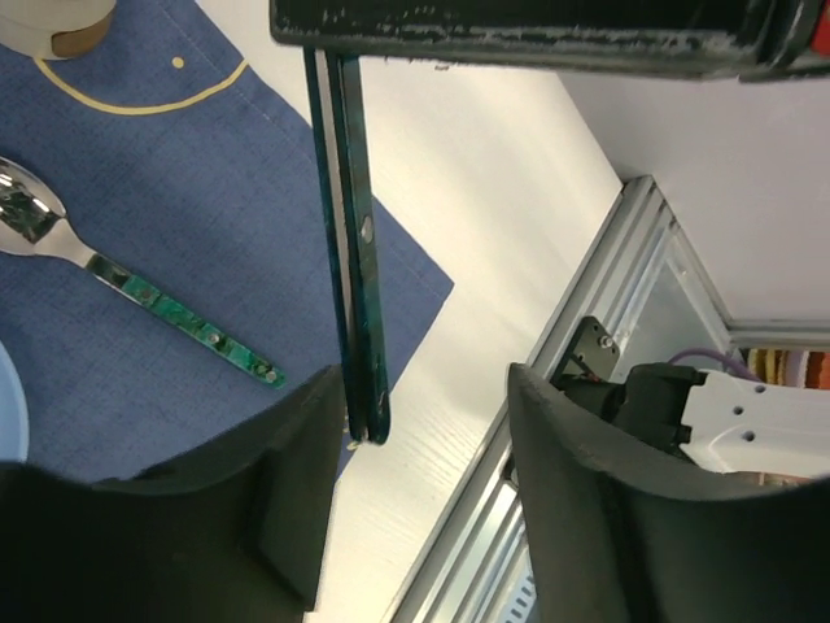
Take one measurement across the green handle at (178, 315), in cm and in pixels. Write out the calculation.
Real size ≈ 13.5 cm
Edges: (90, 259), (283, 383)
Size in pixels = √((283 − 90)² + (383 − 259)²) = 229 px
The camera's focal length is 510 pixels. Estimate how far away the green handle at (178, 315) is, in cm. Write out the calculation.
Depth = focal length × real size ÷ size in pixels = 510 × 13.5 ÷ 229 = 30.1 cm
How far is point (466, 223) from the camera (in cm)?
45.0
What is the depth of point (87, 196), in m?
0.280
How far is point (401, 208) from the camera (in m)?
0.408
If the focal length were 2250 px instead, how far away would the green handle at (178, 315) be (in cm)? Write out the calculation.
Depth = focal length × real size ÷ size in pixels = 2250 × 13.5 ÷ 229 = 132.6 cm
